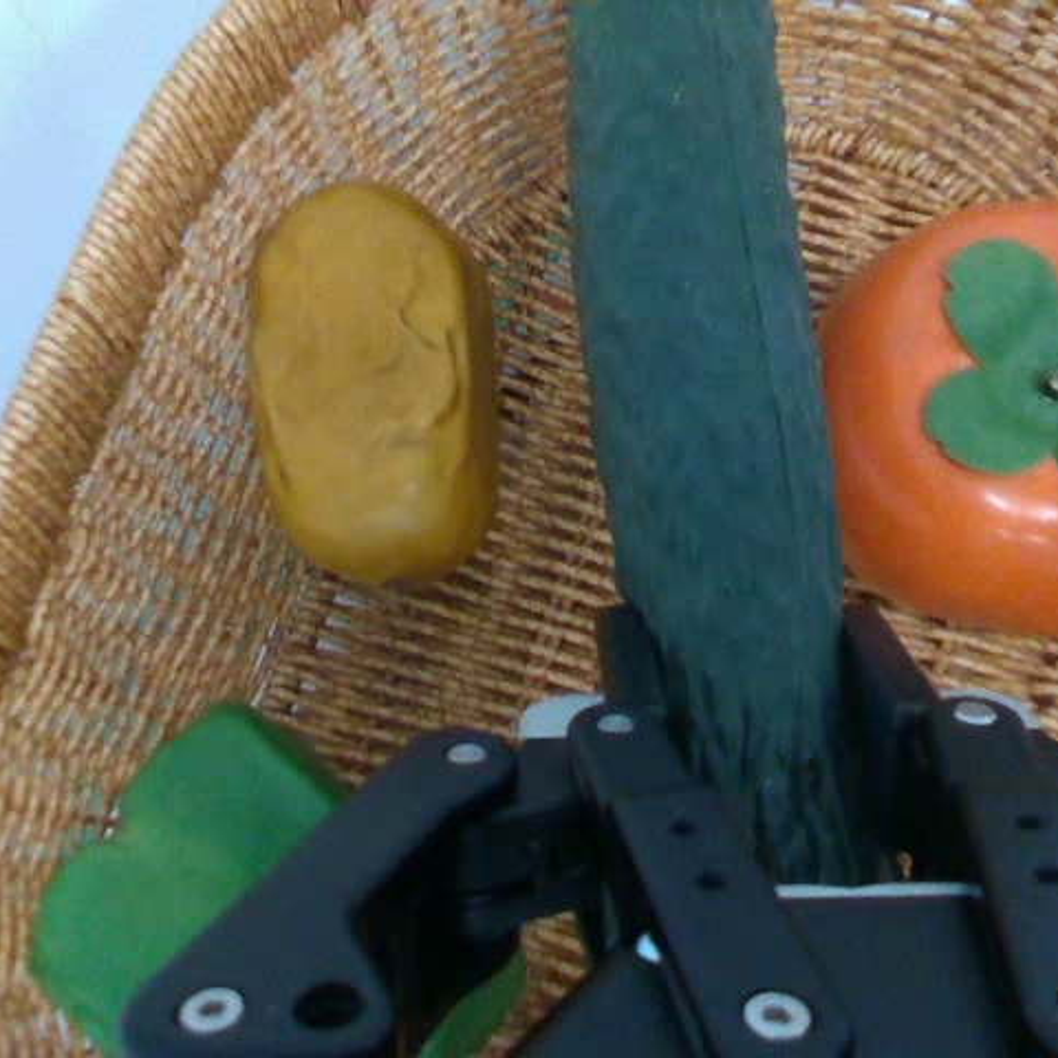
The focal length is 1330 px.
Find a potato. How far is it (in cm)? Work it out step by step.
Location: (373, 373)
Edges: (367, 183), (377, 584)
Span in the image = sqrt((377 - 367)^2 + (584 - 183)^2) = 401 px
Actual span: about 8.5 cm
Distance from the camera = focal length * actual span / span in the image = 1330 * 8.5 / 401 = 28.2 cm
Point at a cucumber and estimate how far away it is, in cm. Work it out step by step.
Location: (704, 373)
Edges: (597, 459), (826, 426)
Span in the image = sqrt((826 - 597)^2 + (459 - 426)^2) = 231 px
Actual span: about 3.0 cm
Distance from the camera = focal length * actual span / span in the image = 1330 * 3.0 / 231 = 17.3 cm
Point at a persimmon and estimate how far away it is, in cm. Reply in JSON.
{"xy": [1034, 419], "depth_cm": 23.7}
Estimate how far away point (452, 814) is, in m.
0.12
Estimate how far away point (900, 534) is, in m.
0.24
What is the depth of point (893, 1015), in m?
0.10
